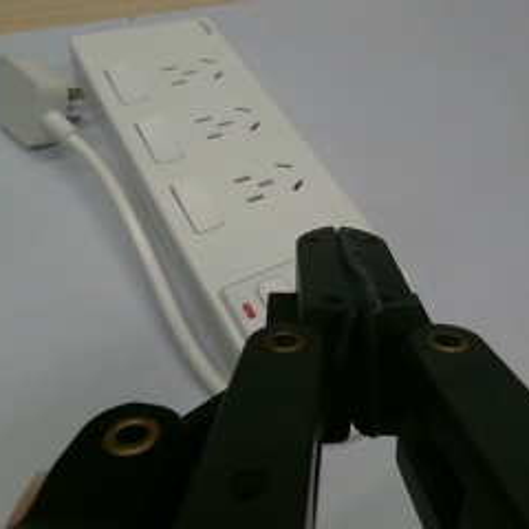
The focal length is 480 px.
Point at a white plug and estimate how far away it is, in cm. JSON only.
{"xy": [34, 93], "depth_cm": 22.4}
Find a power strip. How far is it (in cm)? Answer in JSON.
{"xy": [234, 188], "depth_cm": 22.3}
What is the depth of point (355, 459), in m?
0.19
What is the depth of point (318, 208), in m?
0.23
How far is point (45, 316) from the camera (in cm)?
19.9
